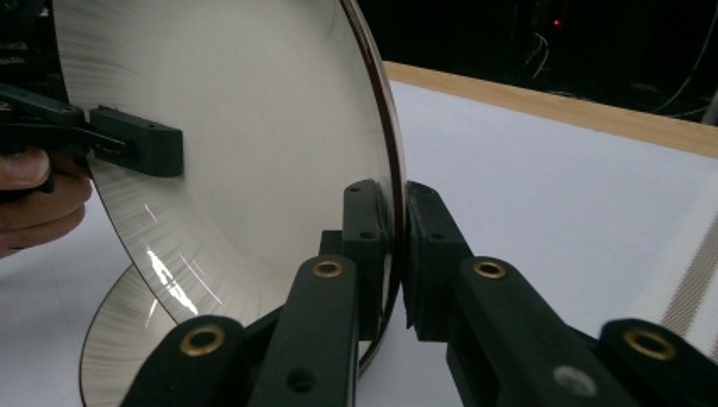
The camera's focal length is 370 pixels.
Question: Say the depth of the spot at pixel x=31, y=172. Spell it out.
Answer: seventeen centimetres

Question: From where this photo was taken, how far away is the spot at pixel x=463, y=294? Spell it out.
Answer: seven centimetres

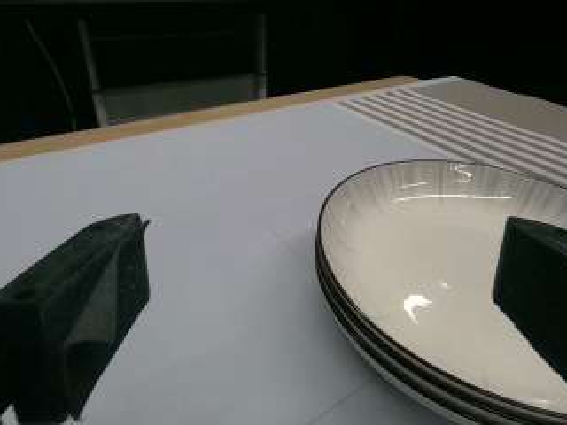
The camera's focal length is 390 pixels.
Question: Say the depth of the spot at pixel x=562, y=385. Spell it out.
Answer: seventeen centimetres

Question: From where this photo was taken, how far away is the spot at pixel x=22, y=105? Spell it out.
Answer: one hundred forty centimetres

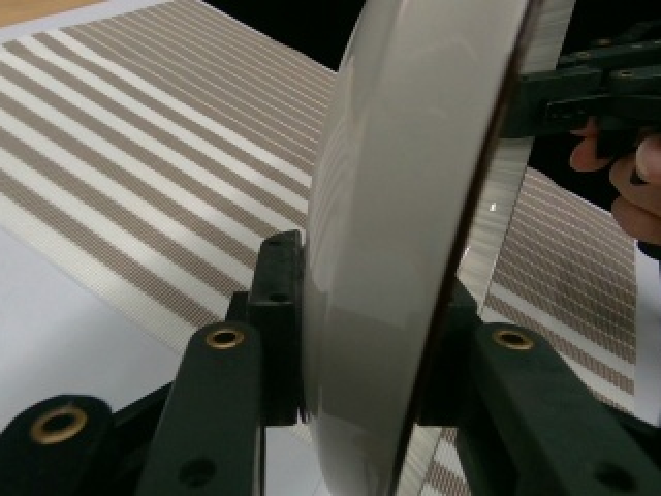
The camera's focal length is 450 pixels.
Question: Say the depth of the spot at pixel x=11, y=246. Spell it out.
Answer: twenty centimetres

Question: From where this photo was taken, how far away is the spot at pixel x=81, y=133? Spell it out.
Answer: twenty-six centimetres

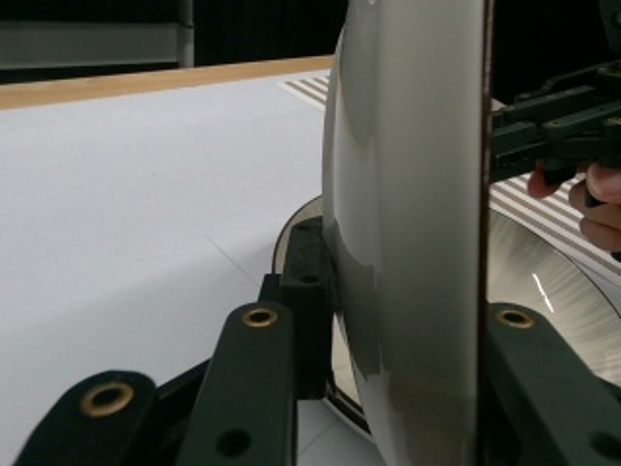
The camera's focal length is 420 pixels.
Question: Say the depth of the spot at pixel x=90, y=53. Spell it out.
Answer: one hundred fifty-one centimetres

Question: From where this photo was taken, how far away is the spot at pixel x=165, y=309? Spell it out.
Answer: twenty-one centimetres

